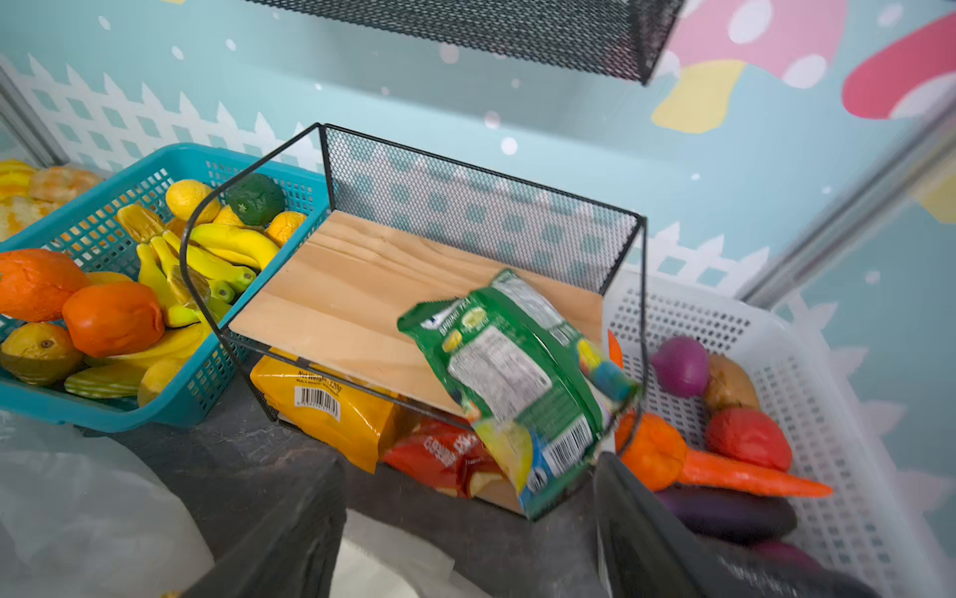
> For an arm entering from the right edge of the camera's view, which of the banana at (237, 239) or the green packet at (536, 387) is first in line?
the green packet
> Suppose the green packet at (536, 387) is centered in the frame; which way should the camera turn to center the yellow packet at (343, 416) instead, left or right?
left
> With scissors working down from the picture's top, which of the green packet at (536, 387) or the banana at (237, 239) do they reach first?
the banana
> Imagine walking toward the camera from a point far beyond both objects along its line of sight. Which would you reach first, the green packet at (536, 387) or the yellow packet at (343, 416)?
the yellow packet
